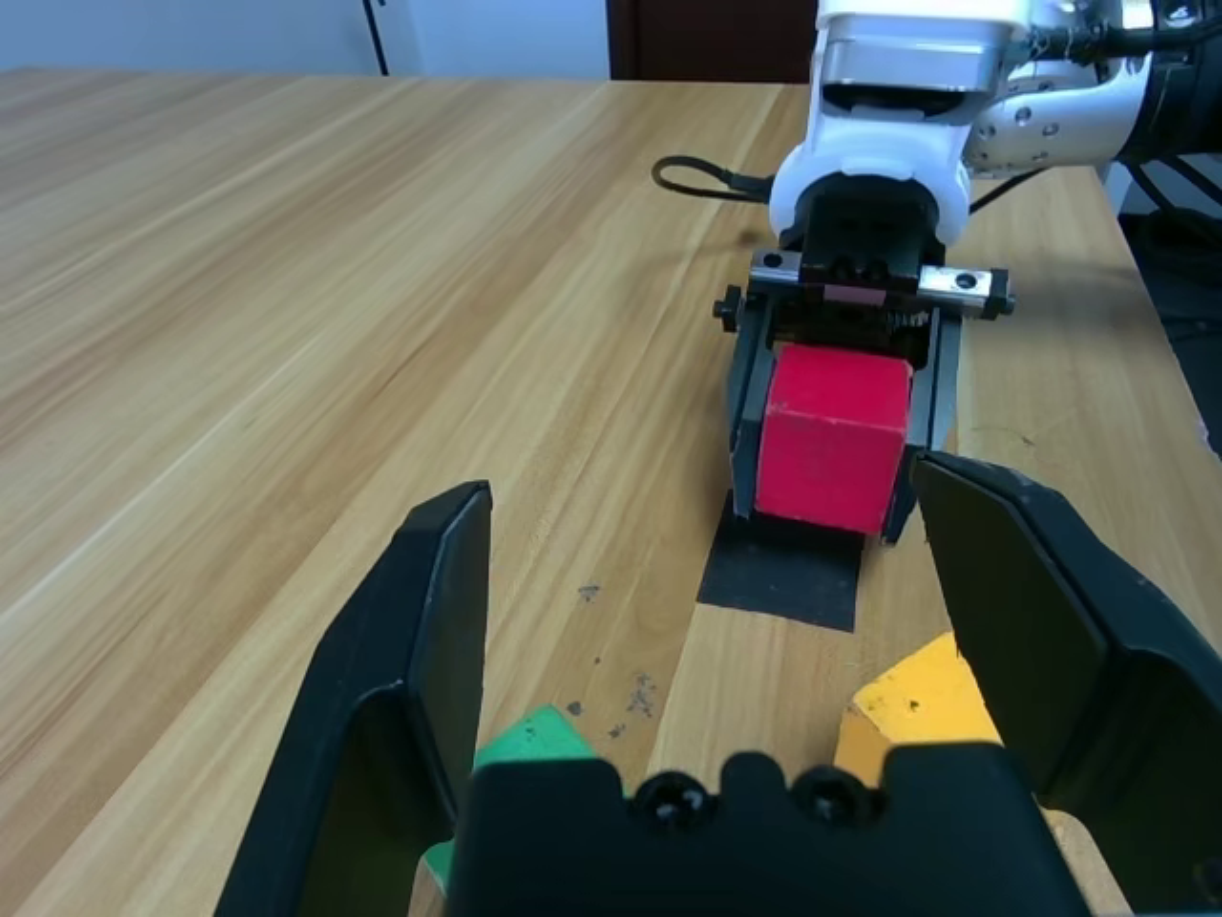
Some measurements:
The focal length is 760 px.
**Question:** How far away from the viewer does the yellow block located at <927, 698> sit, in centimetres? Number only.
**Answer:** 17.0

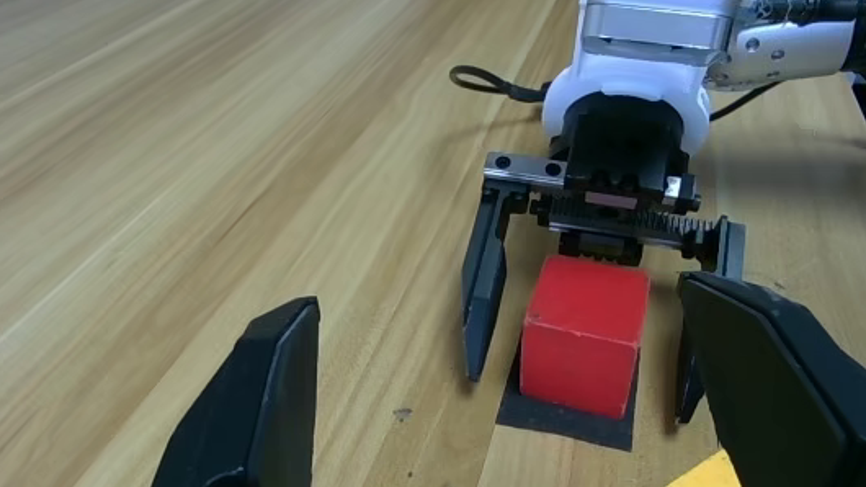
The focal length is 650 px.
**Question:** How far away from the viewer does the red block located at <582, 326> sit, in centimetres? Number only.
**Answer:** 22.2

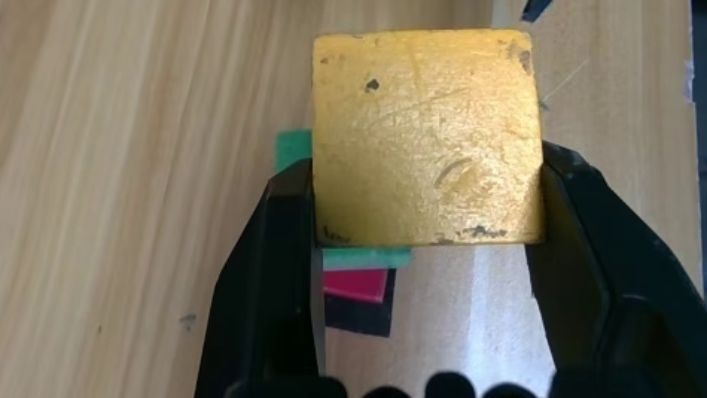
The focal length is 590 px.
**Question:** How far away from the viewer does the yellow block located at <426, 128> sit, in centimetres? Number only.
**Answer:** 10.0

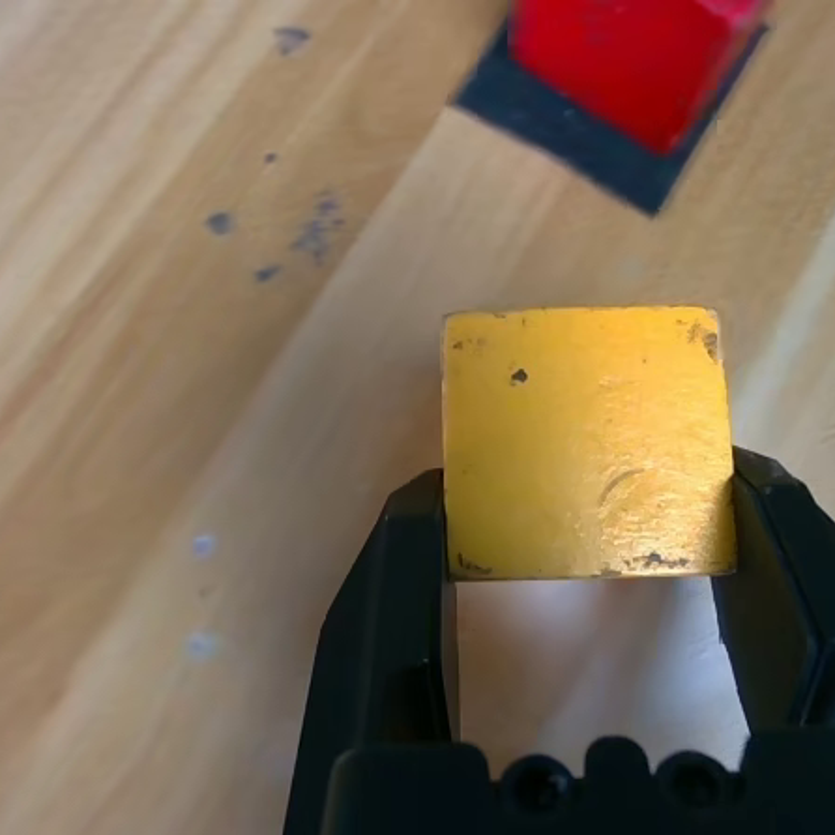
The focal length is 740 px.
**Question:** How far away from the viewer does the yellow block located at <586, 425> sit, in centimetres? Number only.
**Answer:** 9.9

